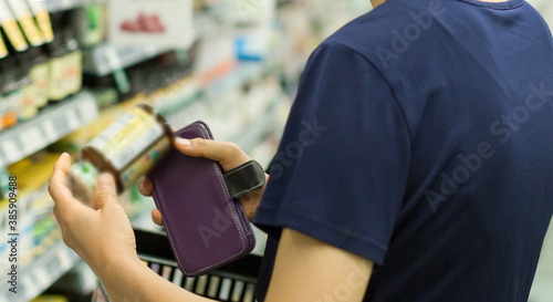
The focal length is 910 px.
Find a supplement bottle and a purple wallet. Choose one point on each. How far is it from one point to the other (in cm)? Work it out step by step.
Supplement bottle: pixel (122, 152), depth ≈ 86.5 cm
Purple wallet: pixel (199, 209), depth ≈ 93.3 cm
Gap in the image plane ≈ 9.0 cm
Depth gap = 93.3 - 86.5 = 6.8 cm
Total distance = √(gap in the image plane² + depth gap²) = √(9.0² + 6.8²) = 11.3 cm
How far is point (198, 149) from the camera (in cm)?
91.4
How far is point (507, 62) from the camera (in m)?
0.775
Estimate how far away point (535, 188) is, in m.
0.798
